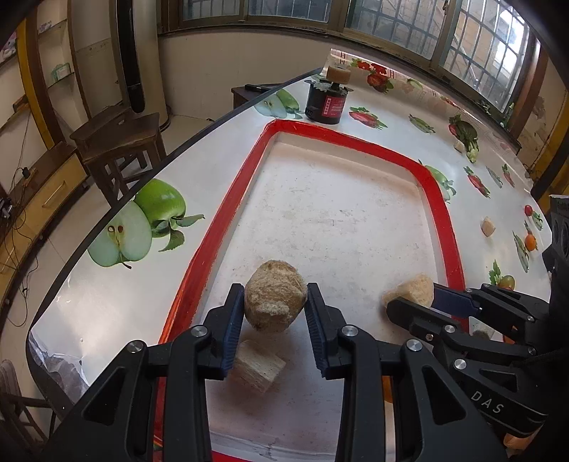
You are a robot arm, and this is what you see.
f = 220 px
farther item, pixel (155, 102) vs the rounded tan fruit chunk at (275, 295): pixel (155, 102)
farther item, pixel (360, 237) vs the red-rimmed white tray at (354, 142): red-rimmed white tray at (354, 142)
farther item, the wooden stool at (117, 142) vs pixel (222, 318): wooden stool at (117, 142)
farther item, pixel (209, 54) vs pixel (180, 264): pixel (209, 54)
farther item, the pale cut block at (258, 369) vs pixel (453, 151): pixel (453, 151)
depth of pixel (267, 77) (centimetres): 121.2
